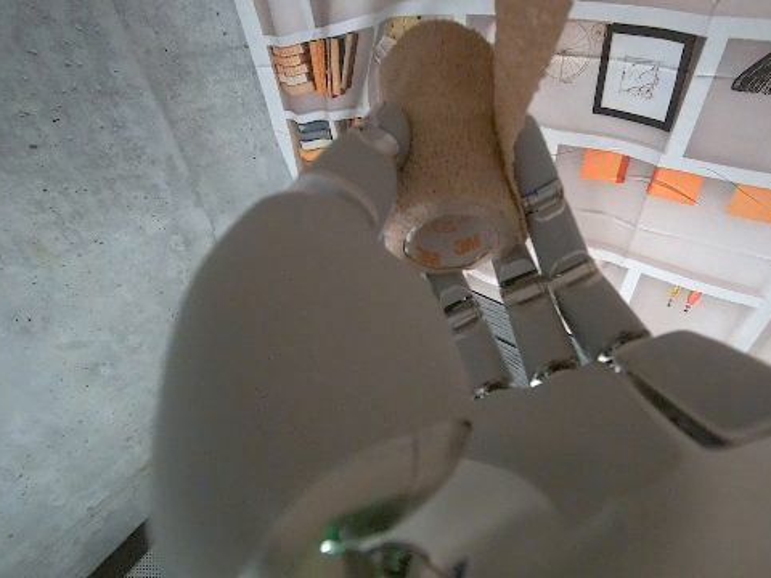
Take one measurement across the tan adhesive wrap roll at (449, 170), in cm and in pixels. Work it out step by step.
Physical size ≈ 8.7 cm
Edges: (430, 272), (476, 32)
Size in the image = √((476 - 430)² + (272 - 32)²) = 244 px
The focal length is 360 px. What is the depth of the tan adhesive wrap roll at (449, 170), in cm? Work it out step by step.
Depth = focal length × physical size / size in the image = 360 × 8.7 / 244 = 12.8 cm
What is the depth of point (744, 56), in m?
0.395
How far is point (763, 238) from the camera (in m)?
0.476
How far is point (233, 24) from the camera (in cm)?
83.8
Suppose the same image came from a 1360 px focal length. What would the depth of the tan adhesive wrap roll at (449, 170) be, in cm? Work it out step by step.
Depth = focal length × physical size / size in the image = 1360 × 8.7 / 244 = 48.5 cm
